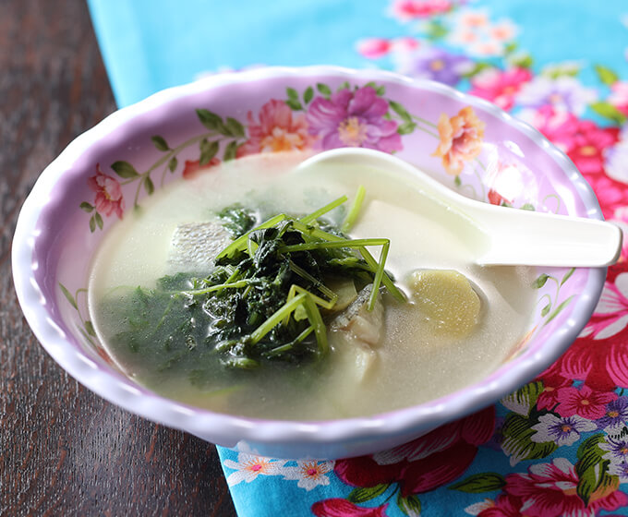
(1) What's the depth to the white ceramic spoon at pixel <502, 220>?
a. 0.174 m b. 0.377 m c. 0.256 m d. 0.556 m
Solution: b.
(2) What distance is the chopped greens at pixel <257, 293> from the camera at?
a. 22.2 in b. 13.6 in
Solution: b.
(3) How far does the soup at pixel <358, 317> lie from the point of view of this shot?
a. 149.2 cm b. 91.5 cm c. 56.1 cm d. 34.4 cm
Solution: d.
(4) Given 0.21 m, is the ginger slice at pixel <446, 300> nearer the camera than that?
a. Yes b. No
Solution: b.
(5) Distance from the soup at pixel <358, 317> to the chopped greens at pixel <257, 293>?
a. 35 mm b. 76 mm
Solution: a.
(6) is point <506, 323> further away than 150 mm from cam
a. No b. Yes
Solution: b.
